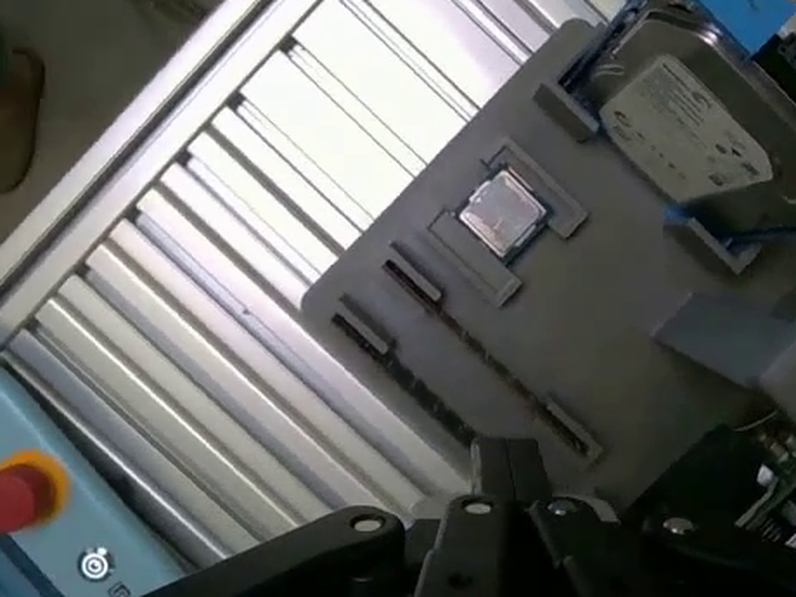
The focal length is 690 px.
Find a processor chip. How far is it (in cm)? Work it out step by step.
Pixel: (502, 213)
Edges: (478, 188), (529, 239)
Apparent size = sqrt((529 - 478)**2 + (239 - 188)**2) = 72 px
Real size ~ 3.6 cm
Distance from the camera = focal length * real size / apparent size = 690 * 3.6 / 72 = 34.5 cm
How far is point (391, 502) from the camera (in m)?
0.36
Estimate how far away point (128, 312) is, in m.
0.36
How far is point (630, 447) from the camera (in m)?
0.35
